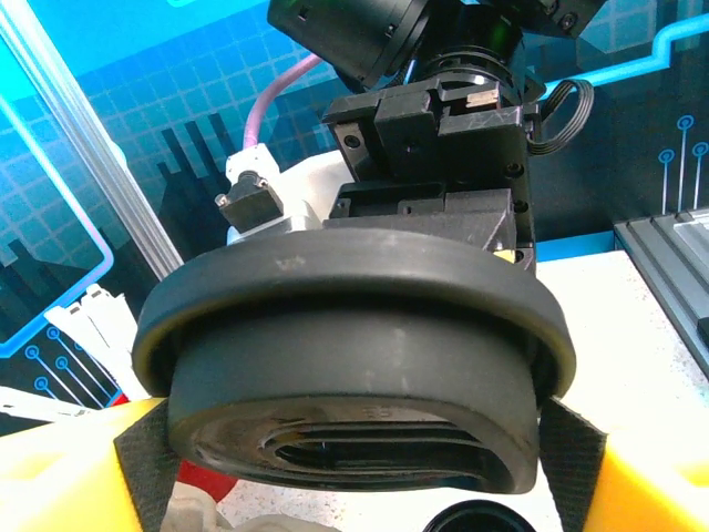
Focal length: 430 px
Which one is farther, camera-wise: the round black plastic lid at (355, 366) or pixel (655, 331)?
pixel (655, 331)

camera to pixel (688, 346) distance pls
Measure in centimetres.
41.3 centimetres

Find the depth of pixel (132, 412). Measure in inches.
3.2 inches

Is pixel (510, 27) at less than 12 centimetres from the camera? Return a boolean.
false

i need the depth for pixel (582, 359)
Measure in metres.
0.436 metres

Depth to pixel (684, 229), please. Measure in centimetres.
54.7 centimetres

